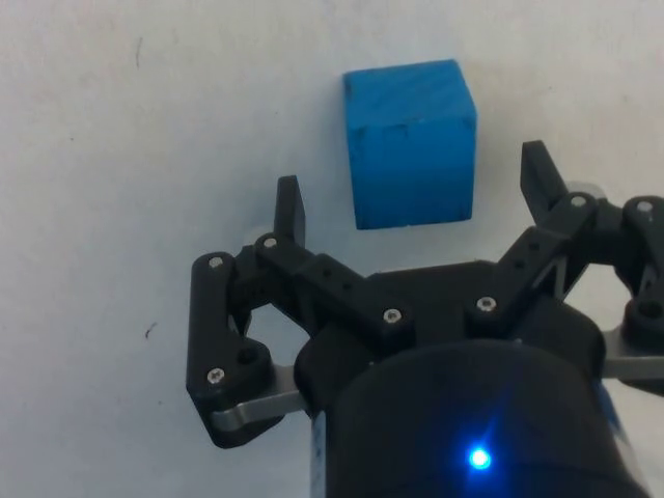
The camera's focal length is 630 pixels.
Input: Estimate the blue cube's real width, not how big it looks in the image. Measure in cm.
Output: 4.7 cm
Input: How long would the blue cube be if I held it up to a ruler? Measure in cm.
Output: 6.6 cm
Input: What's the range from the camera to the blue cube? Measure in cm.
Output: 23.6 cm
